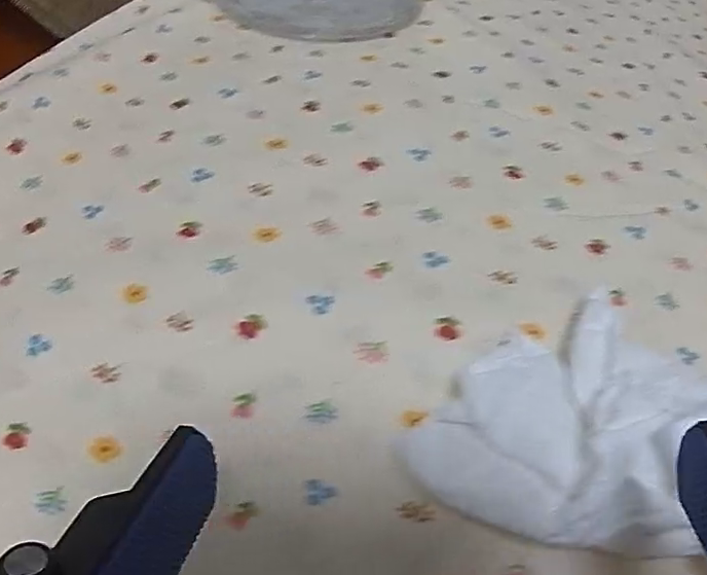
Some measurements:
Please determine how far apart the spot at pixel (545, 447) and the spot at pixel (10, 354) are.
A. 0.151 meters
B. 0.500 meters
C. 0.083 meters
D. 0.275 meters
A.
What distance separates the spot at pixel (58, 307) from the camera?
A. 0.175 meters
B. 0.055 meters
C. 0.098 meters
A.
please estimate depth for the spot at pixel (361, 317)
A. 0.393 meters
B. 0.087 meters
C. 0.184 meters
C.
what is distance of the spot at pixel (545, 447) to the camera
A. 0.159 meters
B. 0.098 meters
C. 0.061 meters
A.
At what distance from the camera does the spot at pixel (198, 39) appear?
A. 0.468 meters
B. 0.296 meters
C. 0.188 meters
B.
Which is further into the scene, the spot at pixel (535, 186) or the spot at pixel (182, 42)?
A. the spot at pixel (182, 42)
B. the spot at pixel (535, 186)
A.
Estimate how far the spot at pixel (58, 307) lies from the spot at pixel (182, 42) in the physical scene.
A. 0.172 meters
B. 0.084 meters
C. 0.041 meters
A.
